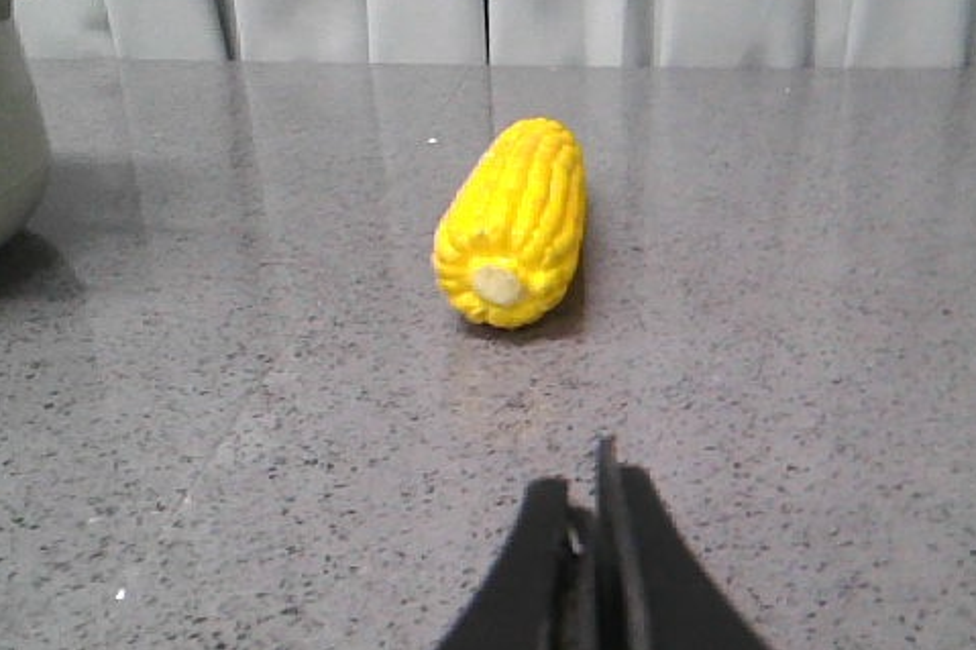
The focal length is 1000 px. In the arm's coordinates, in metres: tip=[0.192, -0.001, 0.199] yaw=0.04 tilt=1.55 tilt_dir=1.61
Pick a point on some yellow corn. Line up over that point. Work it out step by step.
Yellow corn: at (508, 239)
Spot straight below the gripper: below the image
Offset right in the image ≈ -0.027 m
Offset up in the image ≈ 0.223 m
Image right, in the arm's axes = (cos(yaw), sin(yaw)) = (cos(0.04), sin(0.04)) = (0.999, 0.040)
Image up, in the arm's axes = (-sin(yaw), cos(yaw)) = (-0.040, 0.999)
Move = offset right · image right + offset up · image up = -0.027 · (0.999, 0.040) + 0.223 · (-0.040, 0.999) = (-0.036, 0.222) m
New position = tip + move = (0.192, -0.001) + (-0.036, 0.222) = (0.156, 0.221) m
Length of the move = √((-0.036)² + 0.222²) = 0.225 m
Lined up already (within 0.02 m)? 0.225 ≥ 0.02, so no
